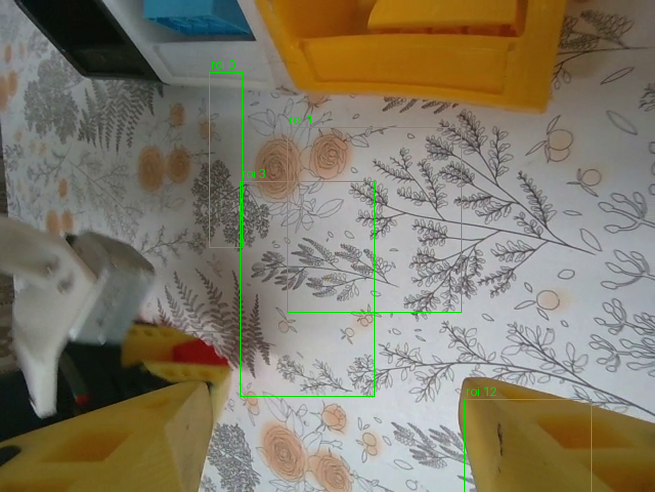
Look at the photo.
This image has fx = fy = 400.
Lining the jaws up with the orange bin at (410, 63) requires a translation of three centimetres to the right and seven centimetres up.
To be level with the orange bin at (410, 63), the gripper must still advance eleven centimetres.
